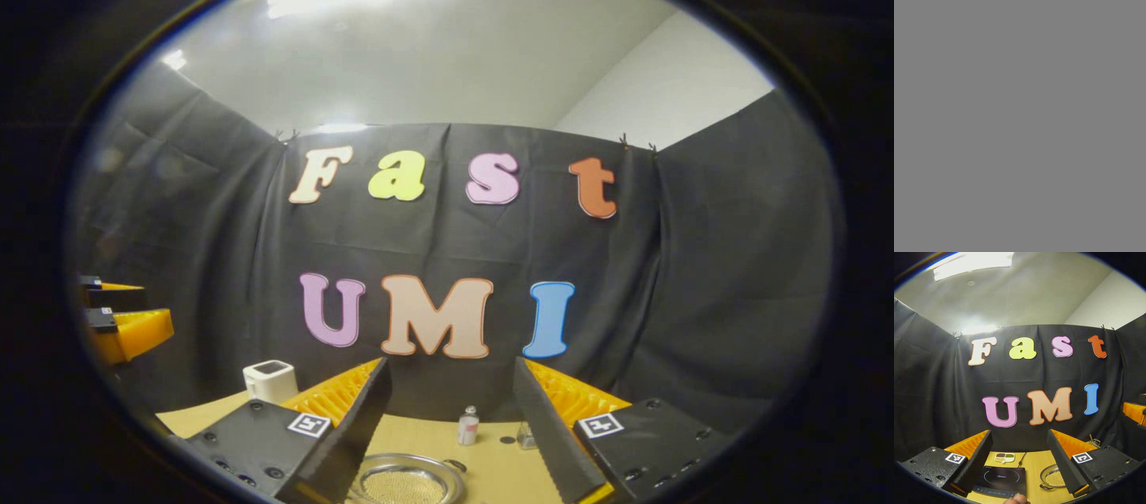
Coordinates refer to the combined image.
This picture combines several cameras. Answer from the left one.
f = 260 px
**Using depth, how far is the bottle at pixel (468, 427) from the white box at pixel (269, 380), in cm? A rough figure will do.**
about 69 centimeters

**Distance from camera: which is greater, the spot at pixel (284, 317) or the bottle at pixel (468, 427)?**
the spot at pixel (284, 317)

**Does the camera see the spot at pixel (391, 157) from a shorter distance than the white box at pixel (269, 380)? Return a boolean.**
false

